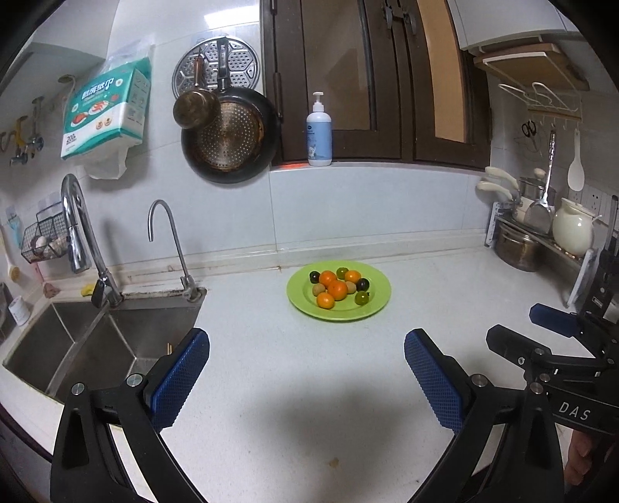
- sensor-to-point (212, 366) distance (m): 0.339
- nearer to lens (point (203, 442) / point (363, 329)): point (203, 442)
- point (448, 225) minus point (175, 173) depth (m): 0.159
- camera-to-point (366, 153) distance (m): 0.586
- Euclidean point (448, 225)–point (212, 366) (m): 0.726
- point (134, 188) depth value (m): 0.477
- Euclidean distance point (203, 442) to point (363, 329) (m): 0.320
